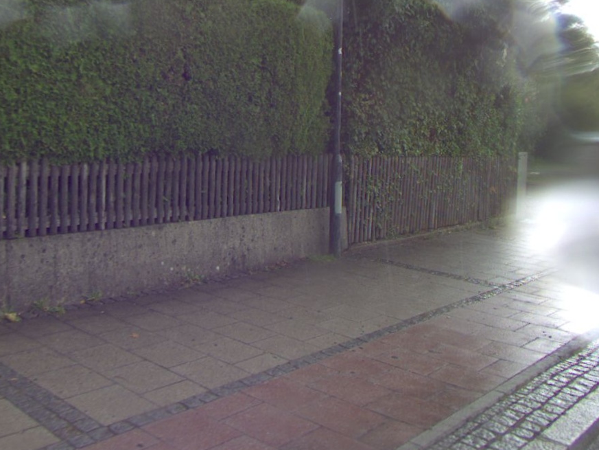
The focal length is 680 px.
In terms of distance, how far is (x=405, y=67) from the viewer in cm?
887

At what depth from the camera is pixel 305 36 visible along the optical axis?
6870 mm

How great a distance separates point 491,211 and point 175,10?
749 cm

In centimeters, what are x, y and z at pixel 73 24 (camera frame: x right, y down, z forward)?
(-166, -142, 474)

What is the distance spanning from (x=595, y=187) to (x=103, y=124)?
15649mm

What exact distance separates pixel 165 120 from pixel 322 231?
8.73 feet

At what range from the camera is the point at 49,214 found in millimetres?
4865

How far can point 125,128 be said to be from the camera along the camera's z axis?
5233mm

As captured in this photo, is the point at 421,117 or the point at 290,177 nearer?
the point at 290,177

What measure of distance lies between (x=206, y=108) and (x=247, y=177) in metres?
0.98

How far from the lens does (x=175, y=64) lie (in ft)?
18.4

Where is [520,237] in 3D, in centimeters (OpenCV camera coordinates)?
(300, 13, 1026)

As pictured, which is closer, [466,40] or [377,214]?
[377,214]

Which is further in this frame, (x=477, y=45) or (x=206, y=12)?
(x=477, y=45)

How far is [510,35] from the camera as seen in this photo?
35.6 ft

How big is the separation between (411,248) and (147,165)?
396 cm

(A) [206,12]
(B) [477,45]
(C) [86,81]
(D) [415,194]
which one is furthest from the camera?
(B) [477,45]

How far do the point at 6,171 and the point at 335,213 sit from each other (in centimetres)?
389

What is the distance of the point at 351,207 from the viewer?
814 centimetres

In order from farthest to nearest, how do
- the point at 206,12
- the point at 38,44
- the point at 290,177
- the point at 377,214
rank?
the point at 377,214 > the point at 290,177 > the point at 206,12 > the point at 38,44

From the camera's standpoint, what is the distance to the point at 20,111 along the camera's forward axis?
4.54m

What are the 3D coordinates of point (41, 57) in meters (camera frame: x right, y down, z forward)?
(-1.84, -1.15, 4.59)

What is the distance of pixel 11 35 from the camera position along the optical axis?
438 centimetres
